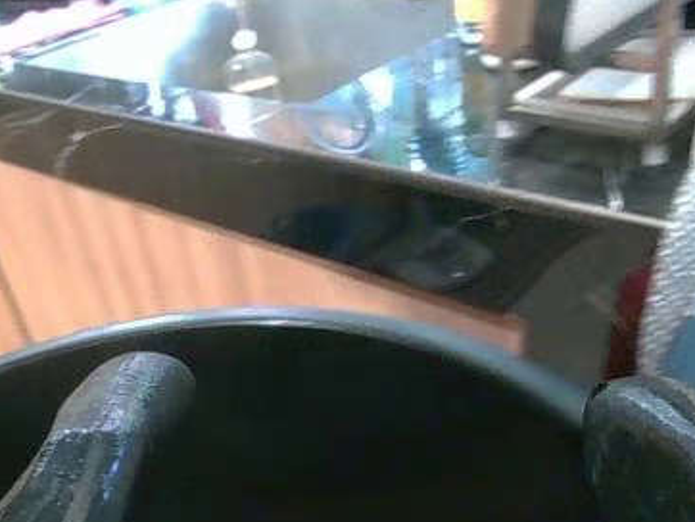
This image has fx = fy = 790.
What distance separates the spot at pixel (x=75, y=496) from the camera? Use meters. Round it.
about 0.06 m
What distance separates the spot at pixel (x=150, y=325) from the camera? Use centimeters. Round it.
about 27 cm
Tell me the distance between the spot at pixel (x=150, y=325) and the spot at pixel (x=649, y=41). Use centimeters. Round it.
about 37 cm
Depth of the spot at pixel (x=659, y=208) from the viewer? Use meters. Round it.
about 0.45 m
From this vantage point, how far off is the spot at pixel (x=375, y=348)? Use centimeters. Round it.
about 25 cm
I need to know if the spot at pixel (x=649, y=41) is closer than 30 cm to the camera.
no
